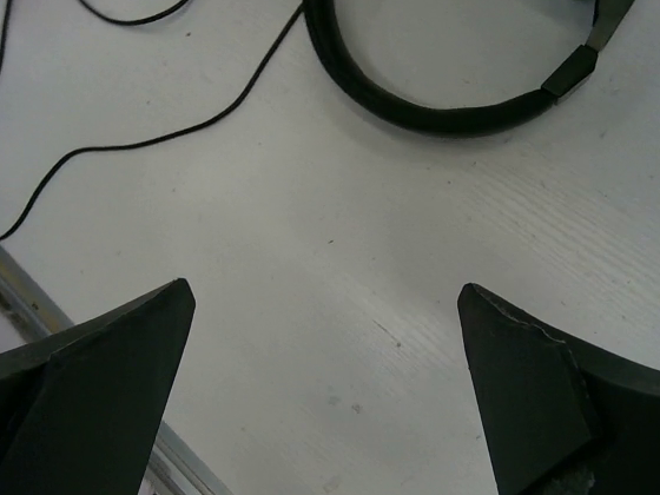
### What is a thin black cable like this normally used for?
It is normally used to carry power or signals to a device.

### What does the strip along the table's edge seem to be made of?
Metal, likely aluminum

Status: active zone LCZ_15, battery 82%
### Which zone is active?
LCZ_15

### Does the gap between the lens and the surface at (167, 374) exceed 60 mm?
yes

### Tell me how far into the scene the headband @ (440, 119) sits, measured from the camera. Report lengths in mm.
approximately 237 mm

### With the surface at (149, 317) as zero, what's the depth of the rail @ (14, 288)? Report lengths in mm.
approximately 255 mm

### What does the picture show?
A black headband, apparently from headphones, and thin black cable lie on a scuffed white surface, with two dark gripper fingers in the foreground.

